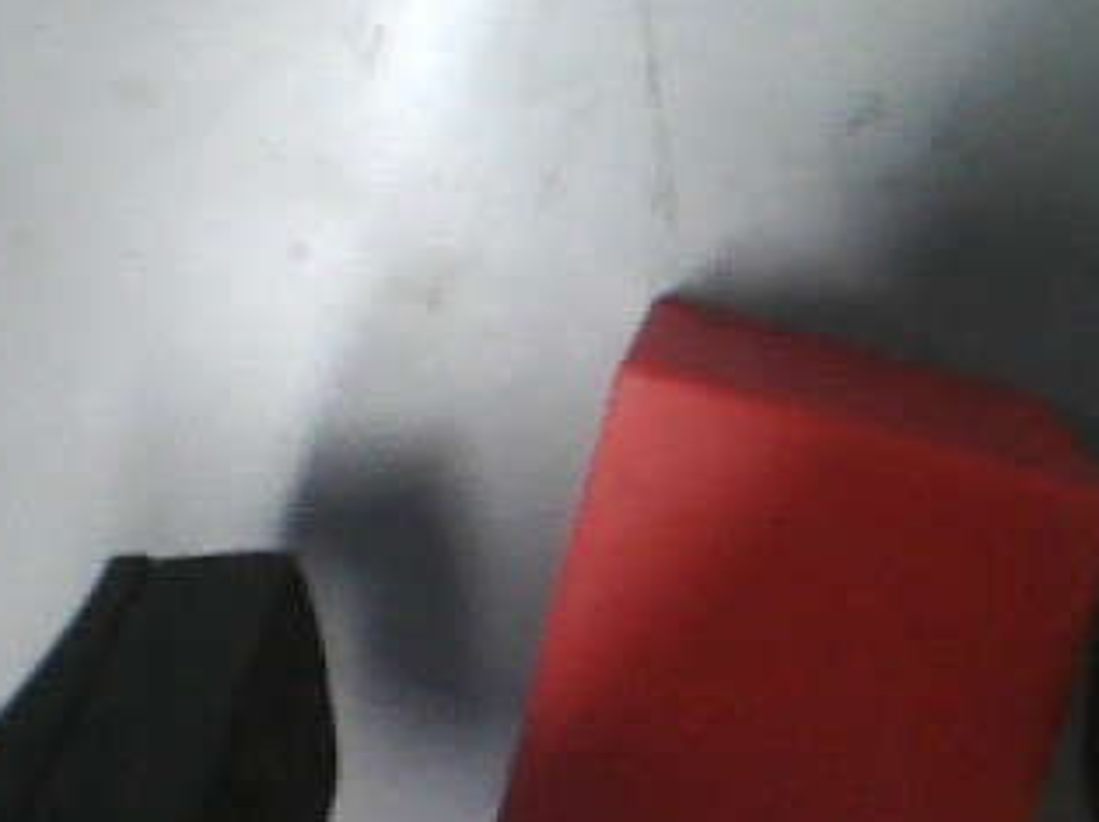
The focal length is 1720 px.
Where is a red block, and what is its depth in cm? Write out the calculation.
Pixel: (824, 645)
Opposite edges: (560, 564), (1064, 709)
Size in pixels = sqrt((1064 - 560)^2 + (709 - 564)^2) = 524 px
True size ≈ 3.3 cm
Depth = focal length * true size / size in pixels = 1720 * 3.3 / 524 = 10.8 cm
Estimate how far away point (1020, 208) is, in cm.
13.8
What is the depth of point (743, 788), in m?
0.112
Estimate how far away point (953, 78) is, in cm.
13.7
